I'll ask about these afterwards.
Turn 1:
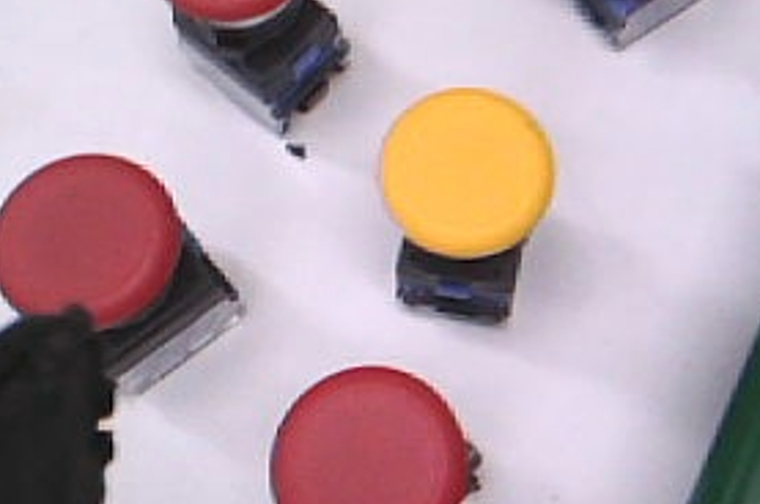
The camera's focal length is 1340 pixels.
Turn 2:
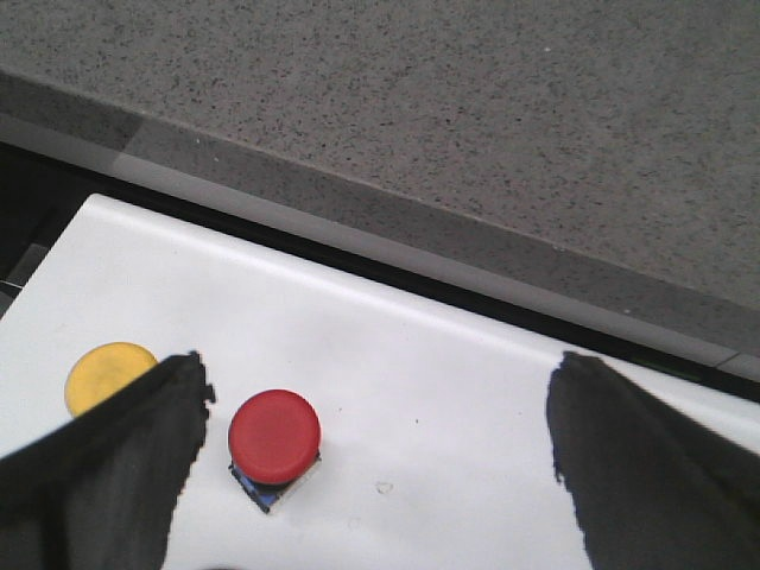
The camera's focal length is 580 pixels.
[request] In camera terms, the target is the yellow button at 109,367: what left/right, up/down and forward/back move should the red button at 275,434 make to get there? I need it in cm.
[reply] 7.2 cm left, 2.7 cm up, 0.6 cm forward.
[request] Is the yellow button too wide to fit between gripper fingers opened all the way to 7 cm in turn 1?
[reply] No.
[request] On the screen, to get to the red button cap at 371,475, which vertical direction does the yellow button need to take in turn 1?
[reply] Down.
